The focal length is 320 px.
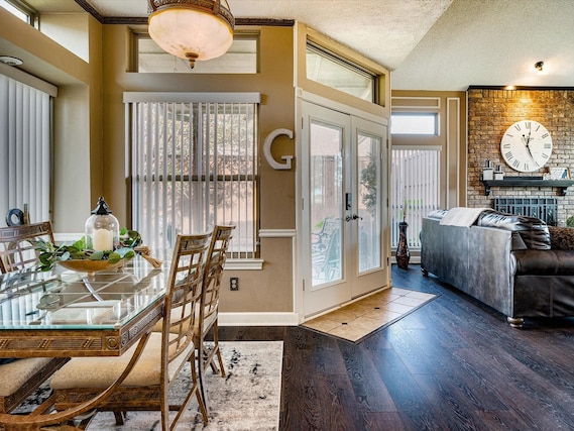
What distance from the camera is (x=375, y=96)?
4143 mm

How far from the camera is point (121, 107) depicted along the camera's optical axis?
9.79ft

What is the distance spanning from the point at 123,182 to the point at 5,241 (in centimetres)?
127

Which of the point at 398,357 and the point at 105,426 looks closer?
the point at 105,426

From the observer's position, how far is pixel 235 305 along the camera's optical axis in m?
3.03

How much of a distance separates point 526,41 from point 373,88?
9.41 feet

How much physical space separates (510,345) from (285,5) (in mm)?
3342

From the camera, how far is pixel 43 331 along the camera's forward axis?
1.00m

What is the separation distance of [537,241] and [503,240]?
25 cm

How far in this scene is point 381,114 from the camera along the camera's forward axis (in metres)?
4.04

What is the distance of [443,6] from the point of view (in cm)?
273

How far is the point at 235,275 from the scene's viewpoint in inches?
119

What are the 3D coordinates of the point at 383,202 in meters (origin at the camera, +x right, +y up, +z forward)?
(1.24, 0.17, 4.11)

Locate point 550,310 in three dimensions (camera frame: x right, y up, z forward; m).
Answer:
(2.32, -0.83, 2.82)

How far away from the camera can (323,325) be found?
302cm

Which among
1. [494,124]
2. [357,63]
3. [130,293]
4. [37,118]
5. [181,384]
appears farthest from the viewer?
[494,124]

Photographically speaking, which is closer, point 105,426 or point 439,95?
point 105,426

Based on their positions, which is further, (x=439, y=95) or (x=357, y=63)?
(x=439, y=95)

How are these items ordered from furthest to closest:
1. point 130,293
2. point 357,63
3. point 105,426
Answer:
point 357,63 → point 105,426 → point 130,293

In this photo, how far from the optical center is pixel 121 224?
298 cm

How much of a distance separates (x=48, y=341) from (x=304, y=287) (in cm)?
233

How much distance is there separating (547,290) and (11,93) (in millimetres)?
4582

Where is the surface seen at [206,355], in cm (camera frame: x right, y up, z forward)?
(-54, -95, 220)
